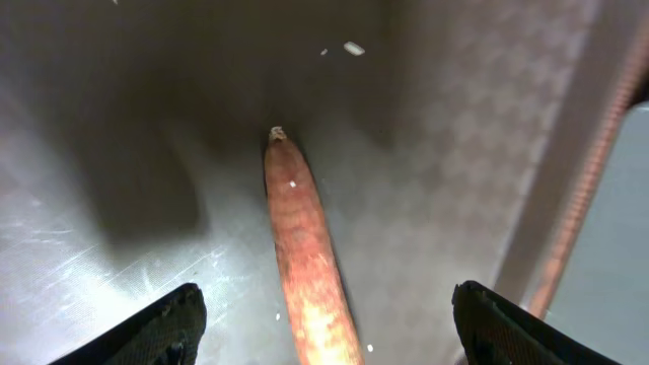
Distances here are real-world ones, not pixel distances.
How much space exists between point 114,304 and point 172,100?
0.07 meters

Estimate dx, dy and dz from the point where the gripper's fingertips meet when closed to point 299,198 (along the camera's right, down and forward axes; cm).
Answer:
(-0.8, -2.9, 1.4)

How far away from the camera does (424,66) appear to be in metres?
0.13

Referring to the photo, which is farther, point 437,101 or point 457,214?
point 457,214

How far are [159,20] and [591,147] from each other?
20.7cm

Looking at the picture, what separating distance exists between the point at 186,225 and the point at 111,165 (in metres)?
0.03

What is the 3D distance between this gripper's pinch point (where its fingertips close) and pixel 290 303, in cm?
2.8

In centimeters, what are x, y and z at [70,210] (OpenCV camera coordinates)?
(-7.8, 0.8, 9.9)

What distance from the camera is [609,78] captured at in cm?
16.8

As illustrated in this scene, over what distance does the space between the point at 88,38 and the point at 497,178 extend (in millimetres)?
171

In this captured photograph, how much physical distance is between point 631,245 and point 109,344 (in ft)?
0.80

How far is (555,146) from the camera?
0.555 feet

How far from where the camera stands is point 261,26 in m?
0.10

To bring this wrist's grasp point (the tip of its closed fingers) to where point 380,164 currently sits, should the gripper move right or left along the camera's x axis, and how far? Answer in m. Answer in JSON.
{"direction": "right", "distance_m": 0.023}

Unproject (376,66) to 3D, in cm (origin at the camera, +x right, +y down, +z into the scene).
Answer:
(1.9, -4.4, 12.3)

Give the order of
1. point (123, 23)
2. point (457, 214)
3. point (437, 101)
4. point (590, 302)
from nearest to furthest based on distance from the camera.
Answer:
point (123, 23) → point (437, 101) → point (457, 214) → point (590, 302)

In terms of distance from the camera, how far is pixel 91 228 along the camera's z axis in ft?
0.34

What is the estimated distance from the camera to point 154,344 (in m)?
0.07

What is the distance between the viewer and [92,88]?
0.306ft

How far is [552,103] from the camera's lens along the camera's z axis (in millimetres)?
162

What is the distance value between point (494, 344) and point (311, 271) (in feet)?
0.19

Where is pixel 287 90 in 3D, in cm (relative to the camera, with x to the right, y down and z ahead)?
(-1.4, -3.2, 11.4)

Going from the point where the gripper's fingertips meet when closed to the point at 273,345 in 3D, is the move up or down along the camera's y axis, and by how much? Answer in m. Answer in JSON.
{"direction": "down", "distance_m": 0.035}

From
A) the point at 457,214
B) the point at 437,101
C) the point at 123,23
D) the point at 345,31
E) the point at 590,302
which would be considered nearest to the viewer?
the point at 123,23

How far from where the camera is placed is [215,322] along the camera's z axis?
0.417ft

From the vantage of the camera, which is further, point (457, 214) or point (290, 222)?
point (457, 214)
